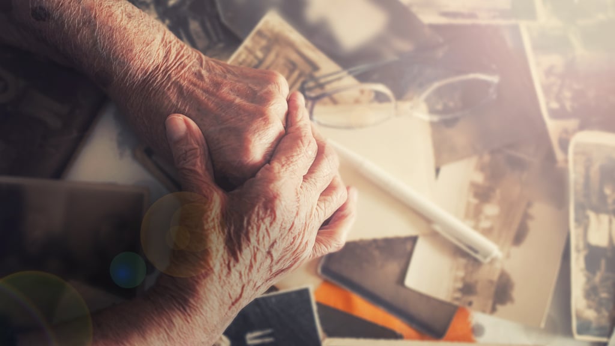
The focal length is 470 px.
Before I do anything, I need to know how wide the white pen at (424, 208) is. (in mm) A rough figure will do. 10 mm
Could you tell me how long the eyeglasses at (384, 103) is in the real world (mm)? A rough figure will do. 133 mm
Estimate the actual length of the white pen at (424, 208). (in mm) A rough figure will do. 137 mm
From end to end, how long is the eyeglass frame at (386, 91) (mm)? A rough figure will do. 140 mm
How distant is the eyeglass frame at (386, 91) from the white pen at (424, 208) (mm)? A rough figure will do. 86 mm
